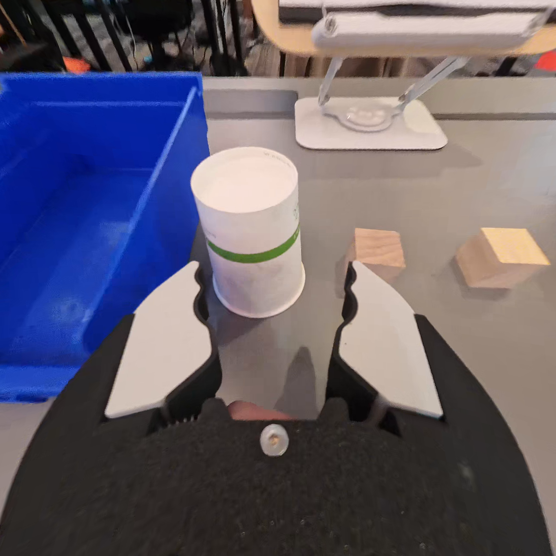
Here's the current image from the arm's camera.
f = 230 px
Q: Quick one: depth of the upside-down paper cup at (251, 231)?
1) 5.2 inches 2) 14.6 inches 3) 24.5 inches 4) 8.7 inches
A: 1)
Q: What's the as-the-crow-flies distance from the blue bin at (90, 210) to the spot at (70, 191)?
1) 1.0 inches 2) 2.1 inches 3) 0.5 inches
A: 2)
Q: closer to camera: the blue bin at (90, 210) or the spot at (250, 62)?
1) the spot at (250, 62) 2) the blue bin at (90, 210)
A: 2)
